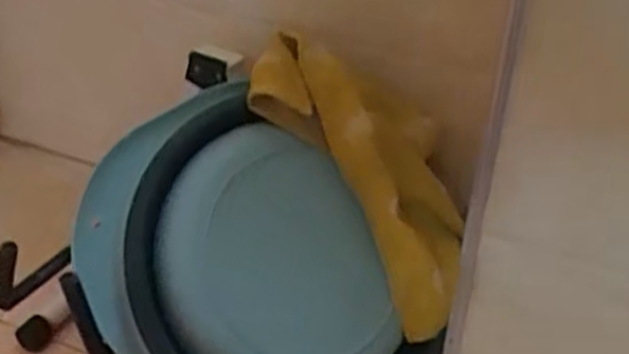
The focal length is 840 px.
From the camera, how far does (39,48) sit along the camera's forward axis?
41.84 inches

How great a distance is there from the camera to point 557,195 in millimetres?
612

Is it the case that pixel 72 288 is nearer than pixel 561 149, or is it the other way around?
pixel 561 149

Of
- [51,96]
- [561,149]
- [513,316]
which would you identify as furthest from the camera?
[51,96]

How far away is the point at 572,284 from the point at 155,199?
1.258 ft

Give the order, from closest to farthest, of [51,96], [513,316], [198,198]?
1. [513,316]
2. [198,198]
3. [51,96]

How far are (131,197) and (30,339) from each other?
24.3 centimetres

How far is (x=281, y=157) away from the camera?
0.801 m

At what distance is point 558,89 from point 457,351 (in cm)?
32.1

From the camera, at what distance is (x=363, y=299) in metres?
0.805

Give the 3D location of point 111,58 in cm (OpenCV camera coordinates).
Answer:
(-24.8, -14.5, 101.8)

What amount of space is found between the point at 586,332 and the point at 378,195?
0.735 ft

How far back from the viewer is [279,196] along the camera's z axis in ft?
2.584

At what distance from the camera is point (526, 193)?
0.622 m

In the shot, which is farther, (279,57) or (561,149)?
(279,57)

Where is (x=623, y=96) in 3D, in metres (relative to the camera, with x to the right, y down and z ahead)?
(0.195, -0.050, 0.529)

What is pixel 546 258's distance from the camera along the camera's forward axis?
2.154 feet

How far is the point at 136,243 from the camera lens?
30.71 inches

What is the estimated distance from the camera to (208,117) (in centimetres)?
80.8

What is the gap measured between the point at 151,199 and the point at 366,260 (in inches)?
8.37

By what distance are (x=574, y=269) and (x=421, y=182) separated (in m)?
0.213

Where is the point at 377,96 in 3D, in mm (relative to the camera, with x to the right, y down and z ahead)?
(65, -83, 868)
